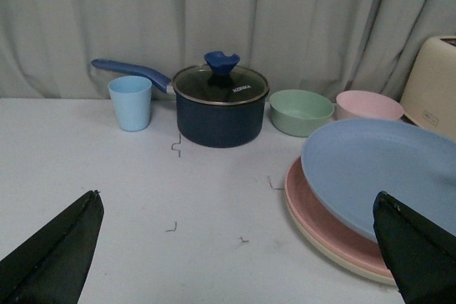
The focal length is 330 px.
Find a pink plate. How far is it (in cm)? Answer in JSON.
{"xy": [355, 252], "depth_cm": 35.6}
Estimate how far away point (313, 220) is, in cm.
40.8
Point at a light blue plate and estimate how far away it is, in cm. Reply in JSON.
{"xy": [353, 158], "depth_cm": 48.0}
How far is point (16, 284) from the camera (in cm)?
6.4
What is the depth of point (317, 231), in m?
0.391
